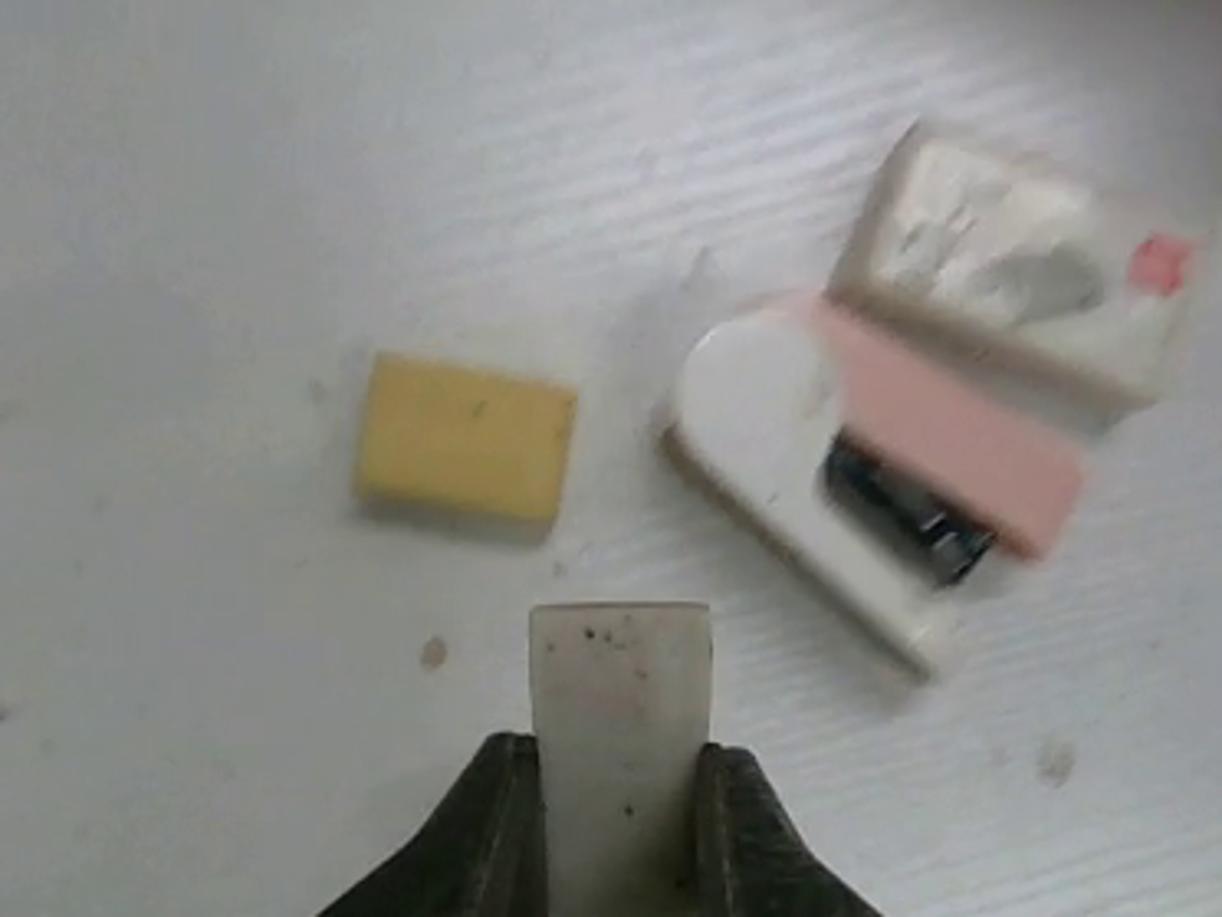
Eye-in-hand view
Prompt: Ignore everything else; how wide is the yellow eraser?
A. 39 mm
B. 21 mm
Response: B. 21 mm

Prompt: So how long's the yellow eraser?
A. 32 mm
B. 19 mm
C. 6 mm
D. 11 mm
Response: A. 32 mm

